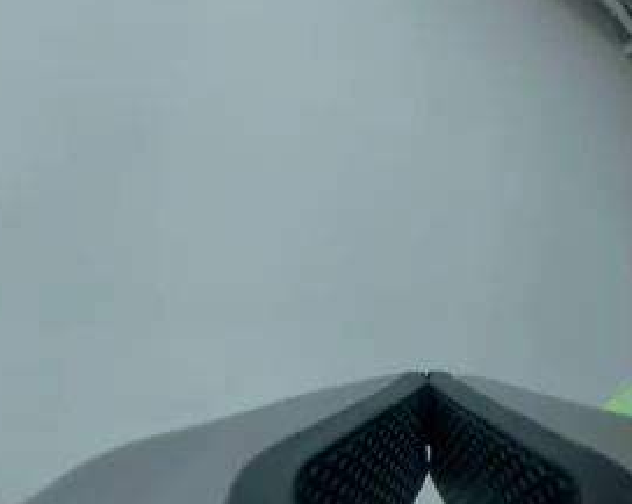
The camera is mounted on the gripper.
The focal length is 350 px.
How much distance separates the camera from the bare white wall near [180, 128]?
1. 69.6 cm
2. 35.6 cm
1
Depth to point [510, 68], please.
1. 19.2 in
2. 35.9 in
2
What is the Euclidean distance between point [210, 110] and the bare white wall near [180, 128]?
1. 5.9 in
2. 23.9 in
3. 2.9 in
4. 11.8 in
3
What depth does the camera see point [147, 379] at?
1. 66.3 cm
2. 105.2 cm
1
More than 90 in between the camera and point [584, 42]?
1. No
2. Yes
1
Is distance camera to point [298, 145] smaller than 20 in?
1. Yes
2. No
2
